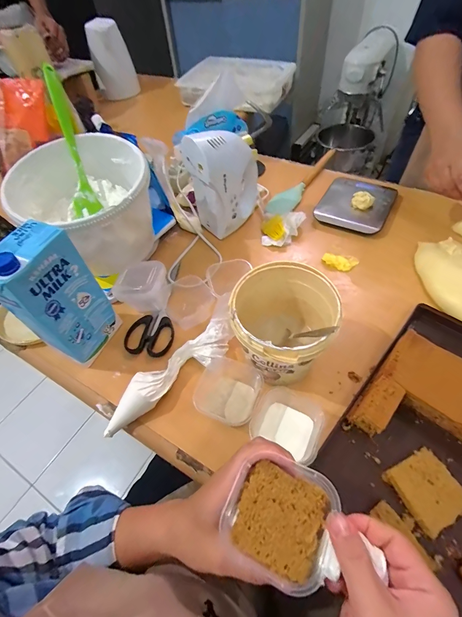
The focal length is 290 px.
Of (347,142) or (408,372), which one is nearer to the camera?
(408,372)

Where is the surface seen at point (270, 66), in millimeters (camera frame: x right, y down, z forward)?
(139, -856, 1041)

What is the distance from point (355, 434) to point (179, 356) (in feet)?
0.85

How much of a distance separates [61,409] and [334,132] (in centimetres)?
208.6

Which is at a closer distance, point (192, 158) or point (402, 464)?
point (402, 464)

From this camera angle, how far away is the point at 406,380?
14.44 inches

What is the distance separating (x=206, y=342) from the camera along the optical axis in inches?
17.46

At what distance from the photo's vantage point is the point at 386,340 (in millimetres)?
435

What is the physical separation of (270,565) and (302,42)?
84.88 inches

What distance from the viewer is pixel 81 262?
0.38 m

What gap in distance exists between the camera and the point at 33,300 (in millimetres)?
335

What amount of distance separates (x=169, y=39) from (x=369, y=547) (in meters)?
2.54

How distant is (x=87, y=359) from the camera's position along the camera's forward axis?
446 mm

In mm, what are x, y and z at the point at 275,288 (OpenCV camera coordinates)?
(64, -28, 423)

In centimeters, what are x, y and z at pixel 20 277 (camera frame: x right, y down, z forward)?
(-22.1, -3.2, 30.9)

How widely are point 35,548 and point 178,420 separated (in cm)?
18.5

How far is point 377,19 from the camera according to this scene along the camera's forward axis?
172.7 centimetres

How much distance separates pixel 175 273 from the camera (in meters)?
0.56

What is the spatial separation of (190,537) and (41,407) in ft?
4.38

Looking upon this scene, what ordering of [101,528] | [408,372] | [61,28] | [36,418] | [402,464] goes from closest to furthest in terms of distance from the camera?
1. [101,528]
2. [402,464]
3. [408,372]
4. [61,28]
5. [36,418]

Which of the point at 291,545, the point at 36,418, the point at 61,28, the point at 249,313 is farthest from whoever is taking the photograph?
the point at 36,418

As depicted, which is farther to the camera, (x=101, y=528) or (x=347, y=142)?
(x=347, y=142)

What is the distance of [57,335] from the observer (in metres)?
0.38
